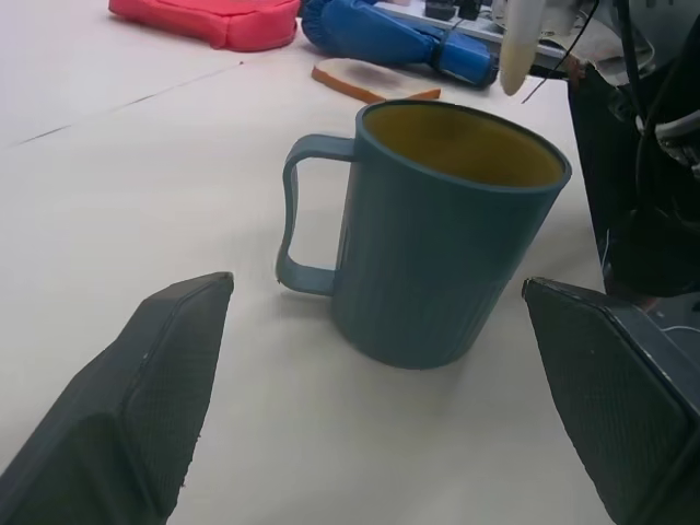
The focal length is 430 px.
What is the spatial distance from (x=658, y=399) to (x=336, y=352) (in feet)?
0.473

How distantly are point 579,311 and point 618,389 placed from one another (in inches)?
0.64

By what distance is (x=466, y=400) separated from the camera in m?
0.184

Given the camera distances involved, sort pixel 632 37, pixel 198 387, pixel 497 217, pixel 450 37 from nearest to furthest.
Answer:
1. pixel 198 387
2. pixel 497 217
3. pixel 632 37
4. pixel 450 37

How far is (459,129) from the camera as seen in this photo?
0.195 m

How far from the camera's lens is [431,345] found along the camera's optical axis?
0.180m

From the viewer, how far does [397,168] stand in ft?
0.461

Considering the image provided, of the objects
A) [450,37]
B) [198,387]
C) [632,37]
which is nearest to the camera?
[198,387]

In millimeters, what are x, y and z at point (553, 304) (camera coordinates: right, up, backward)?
(42, -8, -89)

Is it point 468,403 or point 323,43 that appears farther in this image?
point 323,43

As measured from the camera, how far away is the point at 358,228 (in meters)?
0.166

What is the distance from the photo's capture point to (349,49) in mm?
525

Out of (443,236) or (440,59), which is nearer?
(443,236)

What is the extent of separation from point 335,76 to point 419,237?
15.21 inches

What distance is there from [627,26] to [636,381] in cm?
25.6

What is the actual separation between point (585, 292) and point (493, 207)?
0.058 m

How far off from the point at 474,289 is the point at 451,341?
0.099ft

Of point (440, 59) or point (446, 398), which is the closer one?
point (446, 398)

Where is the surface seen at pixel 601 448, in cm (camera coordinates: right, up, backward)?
(4.2, -3.1, -7.1)

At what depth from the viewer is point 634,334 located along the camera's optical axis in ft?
0.220

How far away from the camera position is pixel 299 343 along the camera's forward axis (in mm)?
195

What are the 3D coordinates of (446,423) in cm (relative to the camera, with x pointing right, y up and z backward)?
(3.9, -6.5, -17.4)

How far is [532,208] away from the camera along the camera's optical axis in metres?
0.144
